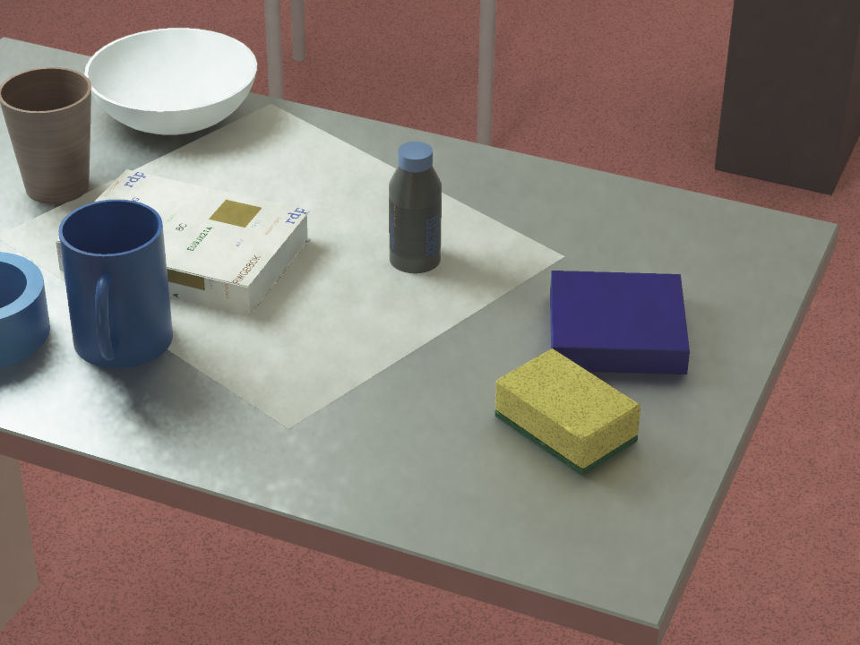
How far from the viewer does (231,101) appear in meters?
1.814

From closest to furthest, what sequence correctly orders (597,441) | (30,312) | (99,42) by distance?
(597,441) < (30,312) < (99,42)

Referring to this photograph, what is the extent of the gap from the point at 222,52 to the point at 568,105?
5.875ft

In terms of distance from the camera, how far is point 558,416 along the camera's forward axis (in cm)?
144.5

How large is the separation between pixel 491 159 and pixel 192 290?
1.180 ft

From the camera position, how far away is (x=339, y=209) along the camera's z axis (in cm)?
174.6

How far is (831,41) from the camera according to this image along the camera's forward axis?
3205 mm

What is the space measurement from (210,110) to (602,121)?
1.870 metres

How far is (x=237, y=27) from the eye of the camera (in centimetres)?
387.9

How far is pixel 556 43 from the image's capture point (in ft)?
12.576

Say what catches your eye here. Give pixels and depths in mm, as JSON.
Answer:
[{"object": "bowl", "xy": [171, 79], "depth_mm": 1920}, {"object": "cup", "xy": [50, 133], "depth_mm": 1694}]

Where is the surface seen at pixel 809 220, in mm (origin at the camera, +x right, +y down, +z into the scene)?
(353, -95, 1736)

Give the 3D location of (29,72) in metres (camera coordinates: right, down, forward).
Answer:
(-0.373, -0.233, 1.738)

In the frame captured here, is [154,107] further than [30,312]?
Yes

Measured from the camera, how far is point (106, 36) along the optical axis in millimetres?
3843

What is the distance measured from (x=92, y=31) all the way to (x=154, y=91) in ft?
6.647

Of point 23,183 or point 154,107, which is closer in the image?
point 23,183

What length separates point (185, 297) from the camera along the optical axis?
1624mm
